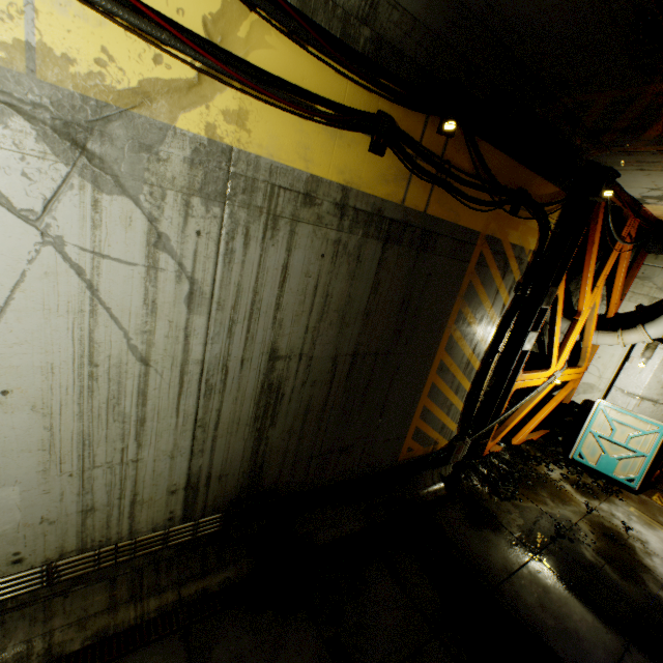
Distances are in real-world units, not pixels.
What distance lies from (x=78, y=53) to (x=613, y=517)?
1209 cm

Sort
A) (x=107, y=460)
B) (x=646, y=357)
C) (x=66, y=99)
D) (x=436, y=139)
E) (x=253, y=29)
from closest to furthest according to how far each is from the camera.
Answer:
(x=66, y=99), (x=253, y=29), (x=107, y=460), (x=436, y=139), (x=646, y=357)

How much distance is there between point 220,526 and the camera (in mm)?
4602

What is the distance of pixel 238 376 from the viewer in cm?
385

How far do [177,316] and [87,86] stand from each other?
5.97ft

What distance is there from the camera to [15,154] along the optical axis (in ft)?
7.38

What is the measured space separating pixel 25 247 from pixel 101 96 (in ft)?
4.01

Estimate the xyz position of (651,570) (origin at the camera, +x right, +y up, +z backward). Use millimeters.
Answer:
(6447, -4817, -6688)

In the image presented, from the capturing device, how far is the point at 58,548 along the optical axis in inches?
137

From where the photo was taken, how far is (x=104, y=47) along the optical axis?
2.28 m

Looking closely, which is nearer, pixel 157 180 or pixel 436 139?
pixel 157 180

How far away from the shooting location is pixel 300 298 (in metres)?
3.90

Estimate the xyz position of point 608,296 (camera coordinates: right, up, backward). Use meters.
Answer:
(8.60, 1.08, -10.29)

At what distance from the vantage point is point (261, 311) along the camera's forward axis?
3.69 m

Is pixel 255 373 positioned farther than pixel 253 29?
Yes

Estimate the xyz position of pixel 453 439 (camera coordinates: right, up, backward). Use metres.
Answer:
(2.70, -2.40, -7.36)

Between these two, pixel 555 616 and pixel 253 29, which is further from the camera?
pixel 555 616

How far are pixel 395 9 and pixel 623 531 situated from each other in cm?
1071

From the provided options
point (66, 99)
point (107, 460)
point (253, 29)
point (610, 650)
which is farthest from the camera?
point (610, 650)

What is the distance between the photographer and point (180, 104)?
2.62 metres

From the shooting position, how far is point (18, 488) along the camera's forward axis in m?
3.05

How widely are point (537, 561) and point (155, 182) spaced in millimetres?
8416

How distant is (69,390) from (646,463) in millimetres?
12781
